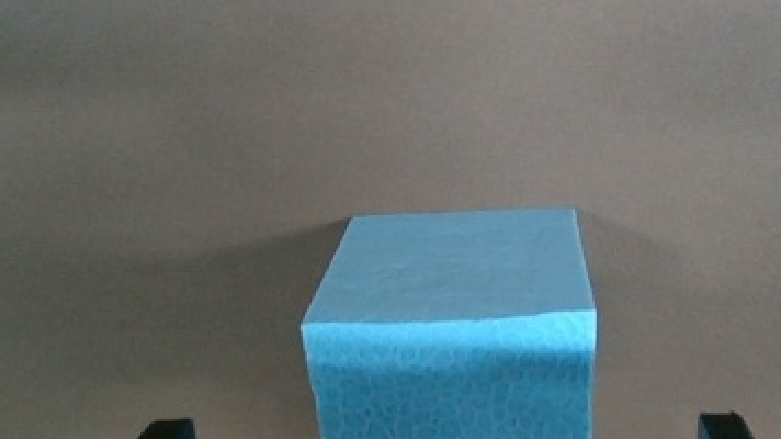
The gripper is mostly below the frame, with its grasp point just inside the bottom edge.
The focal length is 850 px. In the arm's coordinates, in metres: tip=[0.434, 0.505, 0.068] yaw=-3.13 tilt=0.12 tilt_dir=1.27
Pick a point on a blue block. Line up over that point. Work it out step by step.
Blue block: at (455, 387)
Going straight down, the gripper lands at: (451, 424)
Error right in the picture ~ 0.001 m
Error up in the picture ~ 0.008 m
Picture right, in the arm's axes = (cos(yaw), sin(yaw)) = (cos(-3.13), sin(-3.13)) = (-1.000, -0.012)
Picture up, in the arm's axes = (-sin(yaw), cos(yaw)) = (0.012, -1.000)
Move = error right * picture right + error up * picture up = 0.001 * (-1.000, -0.012) + 0.008 * (0.012, -1.000) = (-0.001, -0.008) m
Goal = tip + move = (0.434, 0.505) + (-0.001, -0.008) = (0.433, 0.497) m
Length of the move = sqrt((-0.001)**2 + (-0.008)**2) = 0.008 m
Lined up to begin with (within 0.02 m)? 0.008 < 0.02, so yes
